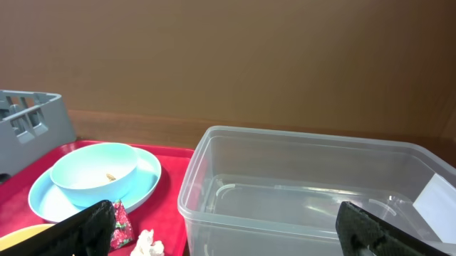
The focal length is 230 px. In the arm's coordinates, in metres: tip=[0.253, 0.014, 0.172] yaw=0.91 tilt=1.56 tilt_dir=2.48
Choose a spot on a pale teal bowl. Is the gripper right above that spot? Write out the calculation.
Pale teal bowl: pixel (80, 171)
Going straight down, the gripper lands: below the image
Error right in the image ≈ -0.238 m
Error up in the image ≈ 0.242 m
Image right, in the arm's axes = (cos(yaw), sin(yaw)) = (cos(0.91), sin(0.91)) = (0.614, 0.790)
Image up, in the arm's axes = (-sin(yaw), cos(yaw)) = (-0.790, 0.614)
Move = error right × image right + error up × image up = -0.238 × (0.614, 0.790) + 0.242 × (-0.790, 0.614) = (-0.337, -0.039) m
New position = tip + move = (0.253, 0.014) + (-0.337, -0.039) = (-0.084, -0.025) m
Distance to move = √((-0.337)² + (-0.039)²) = 0.339 m
Lined up (within 0.02 m)? 0.339 ≥ 0.02, so no
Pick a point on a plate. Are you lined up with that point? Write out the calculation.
Plate: pixel (50, 203)
Going straight down, the gripper lands: below the image
Error right in the image ≈ -0.244 m
Error up in the image ≈ 0.176 m
Image right, in the arm's axes = (cos(yaw), sin(yaw)) = (cos(0.91), sin(0.91)) = (0.614, 0.790)
Image up, in the arm's axes = (-sin(yaw), cos(yaw)) = (-0.790, 0.614)
Move = error right × image right + error up × image up = -0.244 × (0.614, 0.790) + 0.176 × (-0.790, 0.614) = (-0.289, -0.085) m
New position = tip + move = (0.253, 0.014) + (-0.289, -0.085) = (-0.036, -0.071) m
Distance to move = √((-0.289)² + (-0.085)²) = 0.301 m
Lined up (within 0.02 m)? 0.301 ≥ 0.02, so no
